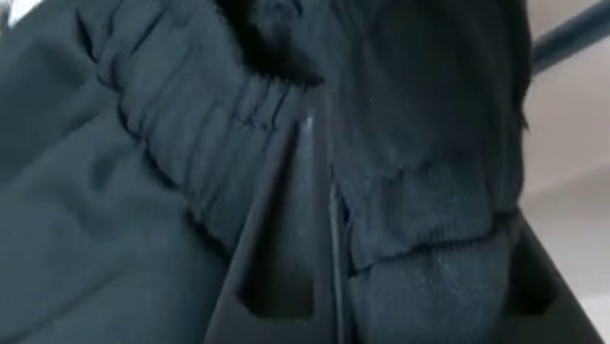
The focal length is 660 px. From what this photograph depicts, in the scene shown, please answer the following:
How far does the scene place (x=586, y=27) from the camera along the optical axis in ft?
1.215

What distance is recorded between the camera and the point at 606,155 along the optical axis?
0.695m

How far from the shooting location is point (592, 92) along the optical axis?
0.659 metres

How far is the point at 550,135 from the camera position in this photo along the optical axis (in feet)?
2.407

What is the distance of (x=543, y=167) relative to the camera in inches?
30.38
